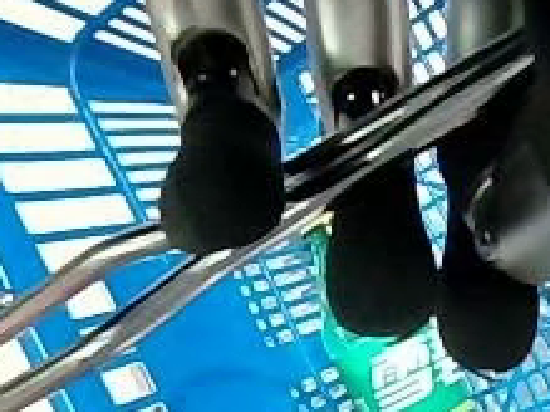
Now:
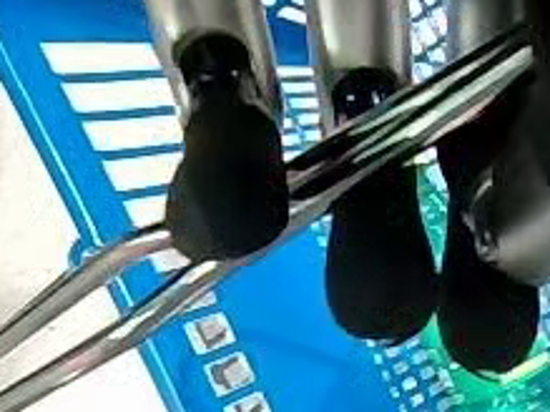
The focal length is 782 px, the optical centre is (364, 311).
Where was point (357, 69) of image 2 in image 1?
on the gripper
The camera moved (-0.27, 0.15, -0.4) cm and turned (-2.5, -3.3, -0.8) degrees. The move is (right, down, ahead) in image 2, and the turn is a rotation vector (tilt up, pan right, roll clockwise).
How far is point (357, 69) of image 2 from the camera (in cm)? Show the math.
Match in image 1: it moves with the camera, so can't triangulate
Depth ≈ 14.1 cm
